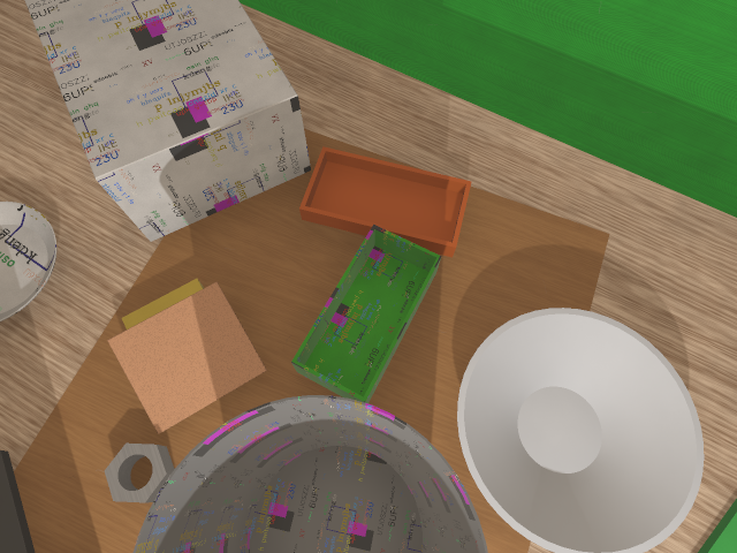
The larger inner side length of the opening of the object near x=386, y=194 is 132 millimetres.
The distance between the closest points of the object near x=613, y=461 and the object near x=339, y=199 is 81 millimetres.
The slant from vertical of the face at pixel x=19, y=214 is 48°.
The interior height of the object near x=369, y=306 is 33 millimetres.
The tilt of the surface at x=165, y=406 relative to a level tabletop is 15°.
